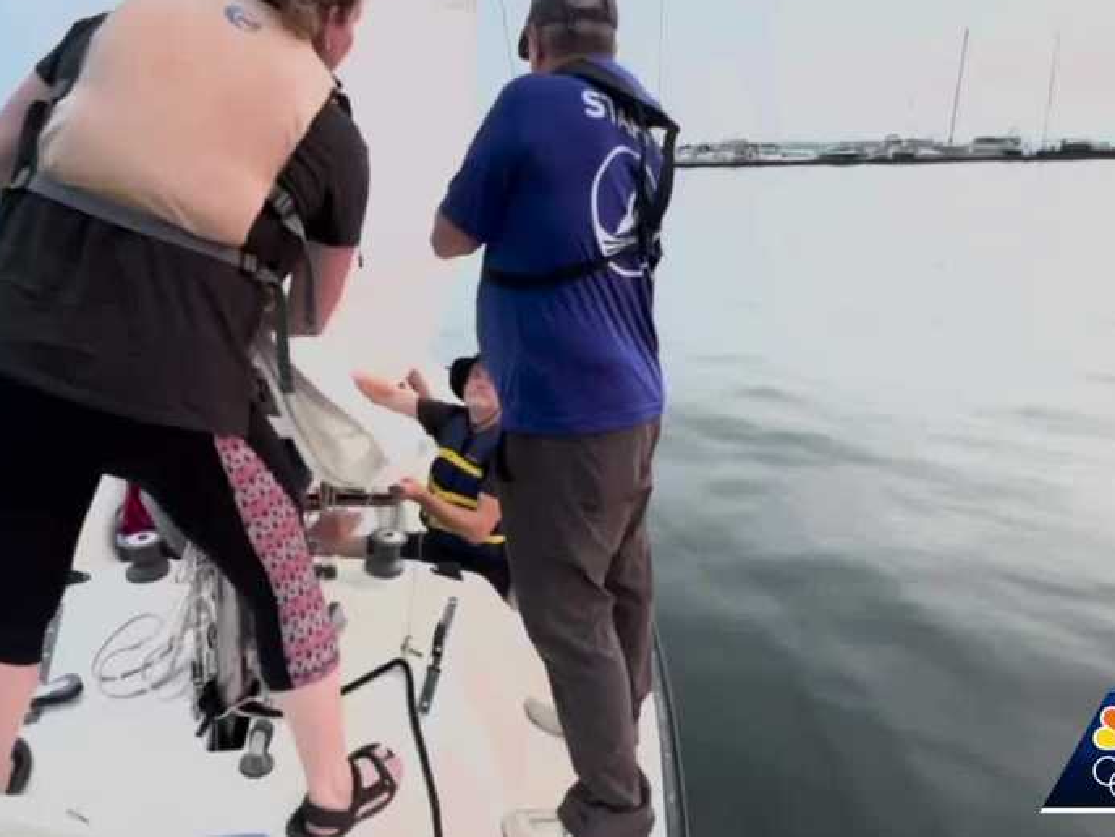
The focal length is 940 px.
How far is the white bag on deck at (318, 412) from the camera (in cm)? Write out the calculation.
Edges: (259, 335), (372, 492)
Physical span: about 35.1 cm
Span in the image = sqrt((372 - 259)^2 + (492 - 335)^2) = 193 px
Depth = focal length * physical span / span in the image = 940 * 35.1 / 193 = 171.0 cm
